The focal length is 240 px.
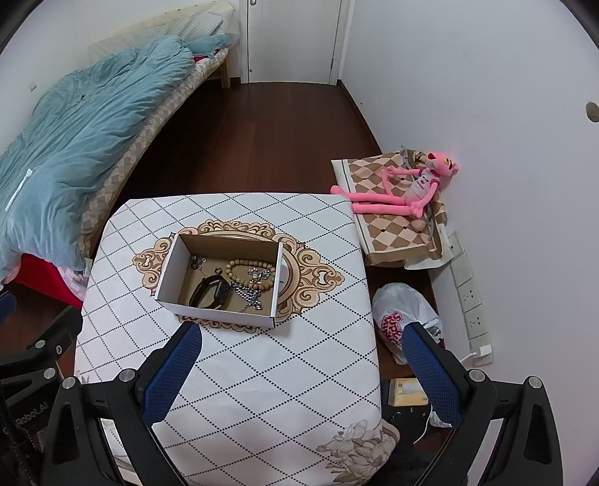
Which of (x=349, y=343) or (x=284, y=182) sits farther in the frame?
(x=284, y=182)

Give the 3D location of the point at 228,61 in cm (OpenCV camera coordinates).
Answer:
(-65.7, -170.4, 170.9)

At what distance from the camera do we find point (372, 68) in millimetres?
1207

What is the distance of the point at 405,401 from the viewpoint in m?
0.577

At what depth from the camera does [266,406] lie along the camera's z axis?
11.44 inches

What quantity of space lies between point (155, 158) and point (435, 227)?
5.001 ft

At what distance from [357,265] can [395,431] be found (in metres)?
0.373

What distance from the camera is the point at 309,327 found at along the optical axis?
36.3cm

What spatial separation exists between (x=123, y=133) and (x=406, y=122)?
1132mm

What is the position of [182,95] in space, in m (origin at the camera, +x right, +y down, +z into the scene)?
(-0.578, -0.738, 0.932)

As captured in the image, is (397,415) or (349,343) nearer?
(349,343)

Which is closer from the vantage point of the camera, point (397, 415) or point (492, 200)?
point (492, 200)

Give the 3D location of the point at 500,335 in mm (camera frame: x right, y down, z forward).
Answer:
(536, 240, 441)

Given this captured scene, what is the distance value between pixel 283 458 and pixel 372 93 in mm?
1714

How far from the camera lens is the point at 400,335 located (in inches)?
24.03

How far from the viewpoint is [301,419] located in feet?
0.926

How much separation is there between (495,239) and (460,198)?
0.196 metres

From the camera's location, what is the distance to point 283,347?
1.129 ft

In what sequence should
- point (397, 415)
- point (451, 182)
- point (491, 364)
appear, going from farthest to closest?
point (451, 182), point (397, 415), point (491, 364)

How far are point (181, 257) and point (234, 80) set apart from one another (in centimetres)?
226.3

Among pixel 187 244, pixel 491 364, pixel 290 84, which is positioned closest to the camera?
pixel 187 244

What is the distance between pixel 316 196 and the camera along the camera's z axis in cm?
51.7

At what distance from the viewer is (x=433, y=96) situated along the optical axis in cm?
69.9
